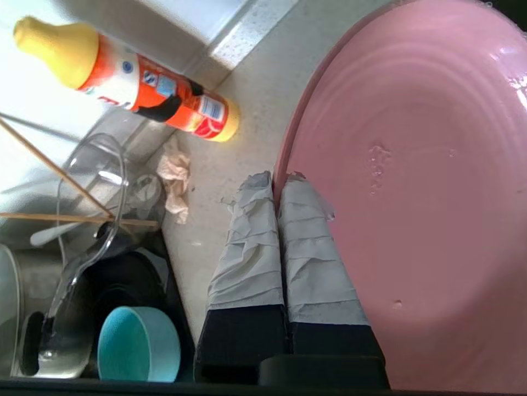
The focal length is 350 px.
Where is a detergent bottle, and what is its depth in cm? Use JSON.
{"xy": [132, 83], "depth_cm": 33.5}
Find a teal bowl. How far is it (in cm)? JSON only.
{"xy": [138, 343], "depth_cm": 47.1}
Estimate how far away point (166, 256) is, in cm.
49.4
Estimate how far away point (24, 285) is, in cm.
47.2
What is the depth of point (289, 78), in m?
0.402
